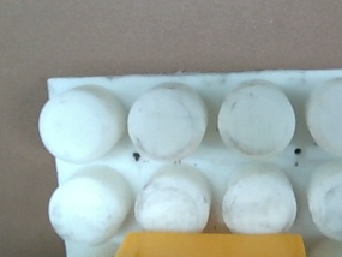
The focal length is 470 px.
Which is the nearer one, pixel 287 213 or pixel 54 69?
pixel 287 213

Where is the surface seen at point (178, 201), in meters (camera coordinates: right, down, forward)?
(0.003, 0.026, 0.174)

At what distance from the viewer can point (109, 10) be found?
0.595 feet

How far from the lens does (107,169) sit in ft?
0.61

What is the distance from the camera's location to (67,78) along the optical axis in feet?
0.62

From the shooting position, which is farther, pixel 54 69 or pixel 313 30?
pixel 54 69

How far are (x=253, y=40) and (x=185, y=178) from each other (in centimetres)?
5.8

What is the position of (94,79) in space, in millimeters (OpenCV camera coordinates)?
(-29, -19, 186)

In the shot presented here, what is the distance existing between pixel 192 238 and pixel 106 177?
4.3cm

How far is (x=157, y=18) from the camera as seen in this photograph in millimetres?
179

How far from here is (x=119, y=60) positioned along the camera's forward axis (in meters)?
0.19

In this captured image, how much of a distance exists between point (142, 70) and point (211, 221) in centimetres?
6.6

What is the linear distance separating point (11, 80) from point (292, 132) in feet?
0.37

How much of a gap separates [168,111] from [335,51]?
0.07m

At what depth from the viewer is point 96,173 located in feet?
0.60

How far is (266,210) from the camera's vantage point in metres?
0.17

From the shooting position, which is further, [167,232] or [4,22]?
[4,22]

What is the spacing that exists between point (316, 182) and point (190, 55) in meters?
0.07

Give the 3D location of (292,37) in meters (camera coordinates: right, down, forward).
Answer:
(0.046, -0.035, 0.172)

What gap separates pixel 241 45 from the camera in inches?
6.94

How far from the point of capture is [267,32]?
17.3cm
